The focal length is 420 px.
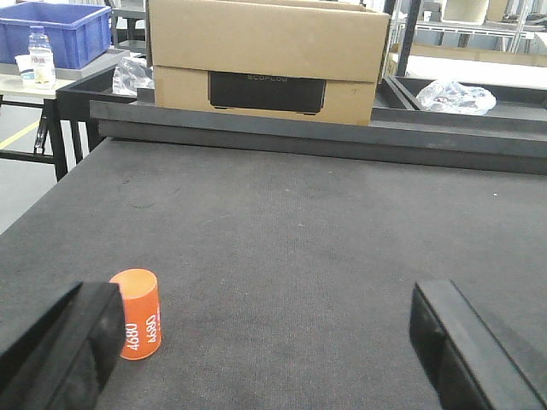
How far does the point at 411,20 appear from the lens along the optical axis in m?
1.637

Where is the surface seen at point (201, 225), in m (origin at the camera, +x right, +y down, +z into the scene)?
(-0.095, 0.058, 0.640)

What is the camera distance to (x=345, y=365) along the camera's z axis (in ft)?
1.423

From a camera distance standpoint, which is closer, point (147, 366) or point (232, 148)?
point (147, 366)

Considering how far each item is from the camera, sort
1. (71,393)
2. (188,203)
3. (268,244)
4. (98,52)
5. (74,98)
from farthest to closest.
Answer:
(98,52), (74,98), (188,203), (268,244), (71,393)

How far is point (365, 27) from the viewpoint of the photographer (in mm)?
803

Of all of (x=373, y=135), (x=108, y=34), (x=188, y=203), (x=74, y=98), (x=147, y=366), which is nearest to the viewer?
(x=147, y=366)

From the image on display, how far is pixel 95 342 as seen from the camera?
0.091 metres

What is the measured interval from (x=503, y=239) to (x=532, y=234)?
6.0 centimetres

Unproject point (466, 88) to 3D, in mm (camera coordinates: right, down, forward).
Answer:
(729, -357, 1542)

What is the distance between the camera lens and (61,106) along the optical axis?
1260 mm

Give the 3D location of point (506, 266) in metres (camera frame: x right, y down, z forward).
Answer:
(0.343, 0.112, 0.606)

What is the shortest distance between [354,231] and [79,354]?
1.952 ft

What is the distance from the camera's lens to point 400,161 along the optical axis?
2.930ft

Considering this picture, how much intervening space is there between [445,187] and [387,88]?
890 mm

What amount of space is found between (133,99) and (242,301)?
0.832 m

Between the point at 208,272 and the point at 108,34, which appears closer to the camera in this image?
the point at 208,272

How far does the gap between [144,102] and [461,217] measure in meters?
0.785

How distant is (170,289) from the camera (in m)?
0.510

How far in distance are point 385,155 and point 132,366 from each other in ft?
2.149

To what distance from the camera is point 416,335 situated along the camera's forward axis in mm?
104

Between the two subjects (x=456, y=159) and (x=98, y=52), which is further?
(x=98, y=52)

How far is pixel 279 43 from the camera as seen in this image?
814 millimetres
